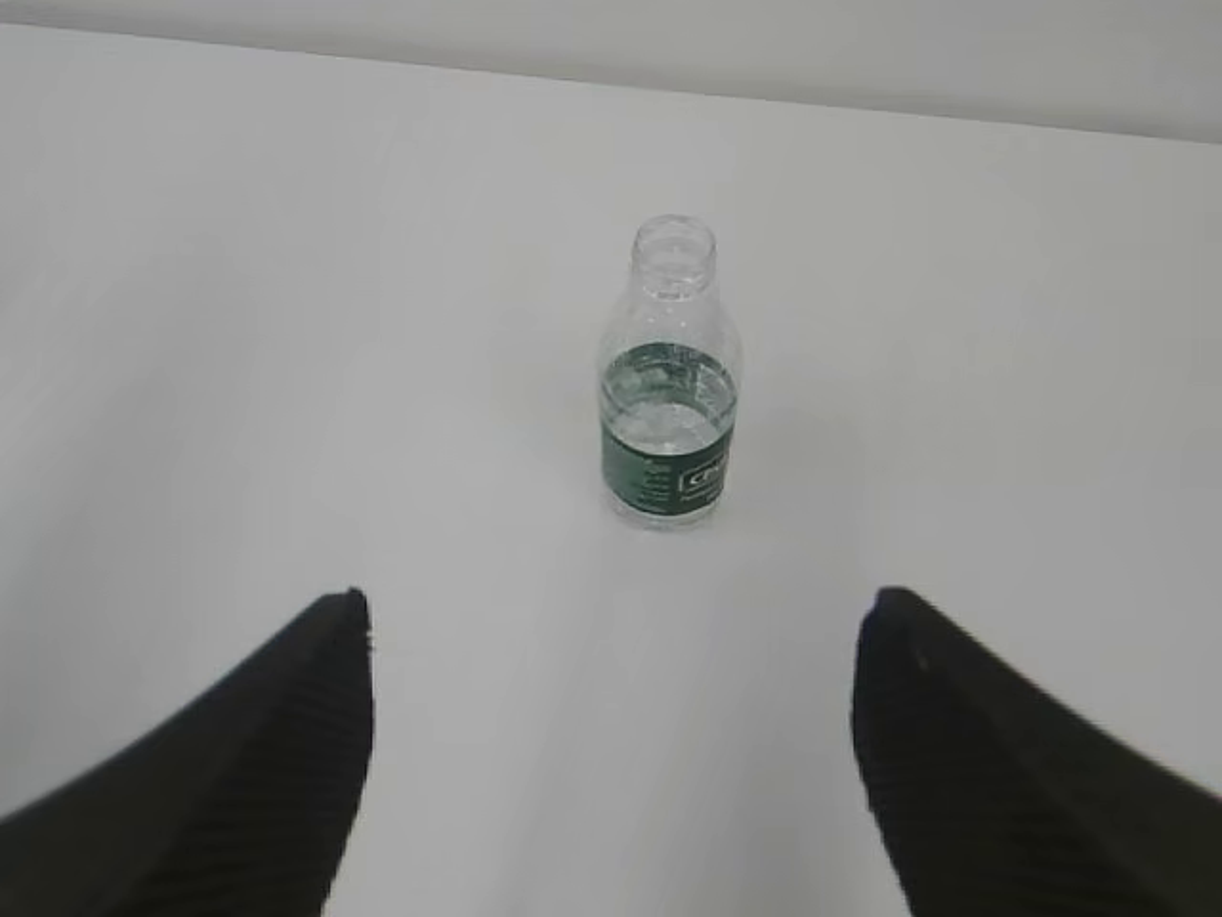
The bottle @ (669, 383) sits 366 millimeters from the camera.
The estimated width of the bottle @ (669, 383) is 56 millimeters.
